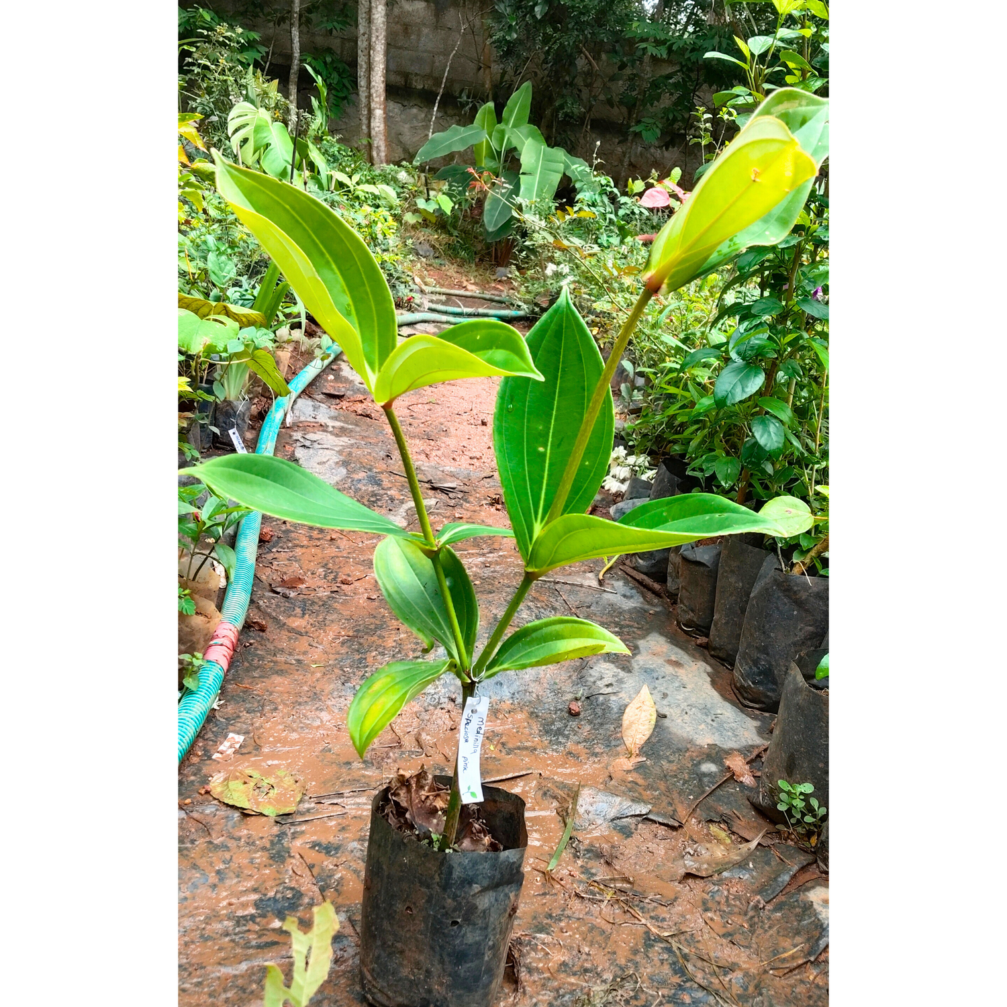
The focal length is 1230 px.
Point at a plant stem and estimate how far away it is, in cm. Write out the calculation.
Position in the image: (428, 536)
Edge pixels: (388, 405), (466, 675)
Apparent size = √((466 - 388)² + (675 - 405)²) = 281 px
True size ≈ 21.4 cm
Distance from the camera = focal length × true size / apparent size = 1230 × 21.4 / 281 = 93.7 cm
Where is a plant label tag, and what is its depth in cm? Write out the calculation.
Position in the image: (471, 748)
Edge pixels: (467, 803), (475, 696)
Apparent size = √((475 - 467)² + (803 - 696)²) = 107 px
True size ≈ 8.9 cm
Distance from the camera = focal length × true size / apparent size = 1230 × 8.9 / 107 = 102.3 cm
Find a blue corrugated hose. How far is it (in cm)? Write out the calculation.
Position in the image: (242, 570)
Edge pixels: (178, 760), (332, 344)
Apparent size = √((332 - 178)² + (760 - 344)²) = 444 px
True size ≈ 62.7 cm
Distance from the camera = focal length × true size / apparent size = 1230 × 62.7 / 444 = 173.7 cm
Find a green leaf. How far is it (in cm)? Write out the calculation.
Position in the image: (550, 424)
Edge pixels: (525, 559), (566, 289)
Apparent size = √((566 - 525)² + (559 - 289)²) = 273 px
True size ≈ 21.6 cm
Distance from the camera = focal length × true size / apparent size = 1230 × 21.6 / 273 = 97.3 cm
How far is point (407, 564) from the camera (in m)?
1.056
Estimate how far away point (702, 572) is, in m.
1.884
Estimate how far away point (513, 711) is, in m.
1.658
